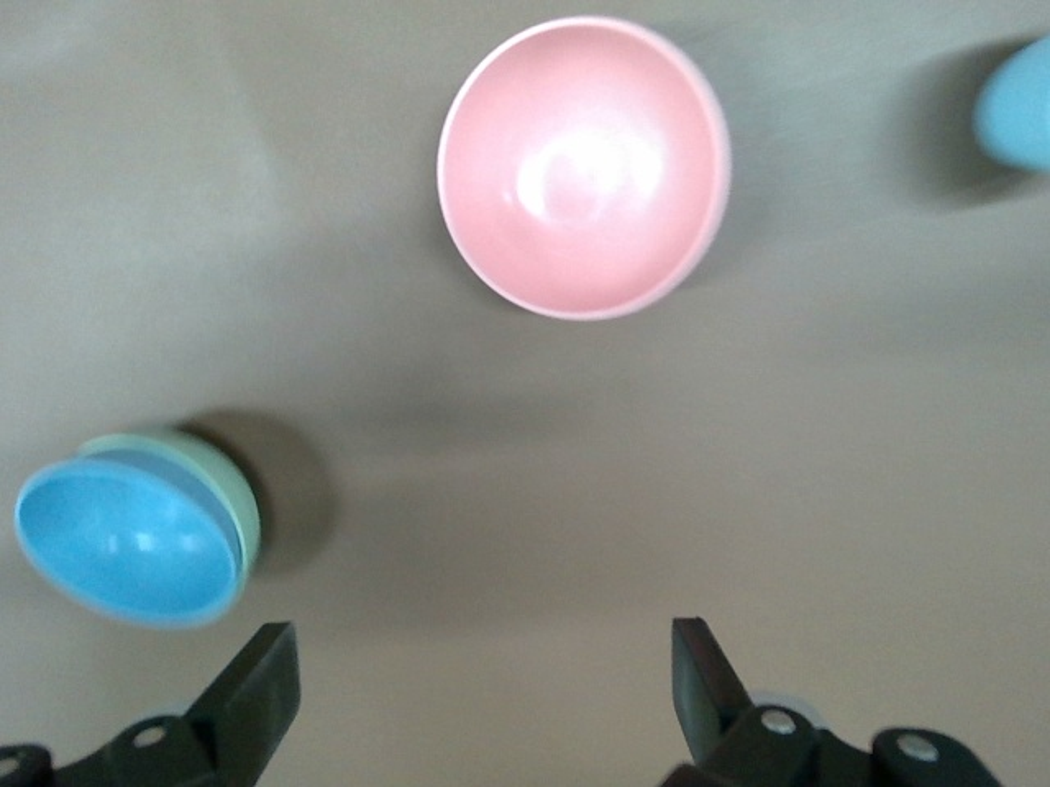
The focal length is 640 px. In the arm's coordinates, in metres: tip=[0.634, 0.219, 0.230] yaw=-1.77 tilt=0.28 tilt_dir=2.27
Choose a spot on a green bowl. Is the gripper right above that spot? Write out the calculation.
Green bowl: pixel (184, 450)
Where the gripper would land: (576, 366)
Offset right in the picture ≈ -0.252 m
Offset up in the picture ≈ -0.056 m
Picture right, in the arm's axes = (cos(yaw), sin(yaw)) = (cos(-1.77), sin(-1.77)) = (-0.198, -0.980)
Picture up, in the arm's axes = (-sin(yaw), cos(yaw)) = (0.980, -0.198)
Move = offset right × picture right + offset up × picture up = -0.252 × (-0.198, -0.980) + (-0.056) × (0.980, -0.198) = (-0.005, 0.258) m
New position = tip + move = (0.634, 0.219) + (-0.005, 0.258) = (0.629, 0.477) m
Distance to move = √((-0.005)² + 0.258²) = 0.258 m
Lined up (within 0.02 m)? 0.258 ≥ 0.02, so no
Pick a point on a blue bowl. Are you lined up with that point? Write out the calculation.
Blue bowl: pixel (122, 528)
Where the gripper would land: (576, 366)
Offset right in the picture ≈ -0.313 m
Offset up in the picture ≈ -0.119 m
Picture right, in the arm's axes = (cos(yaw), sin(yaw)) = (cos(-1.77), sin(-1.77)) = (-0.198, -0.980)
Picture up, in the arm's axes = (-sin(yaw), cos(yaw)) = (0.980, -0.198)
Move = offset right × picture right + offset up × picture up = -0.313 × (-0.198, -0.980) + (-0.119) × (0.980, -0.198) = (-0.055, 0.330) m
New position = tip + move = (0.634, 0.219) + (-0.055, 0.330) = (0.579, 0.549) m
Distance to move = √((-0.055)² + 0.330²) = 0.335 m
Lined up (within 0.02 m)? 0.335 ≥ 0.02, so no
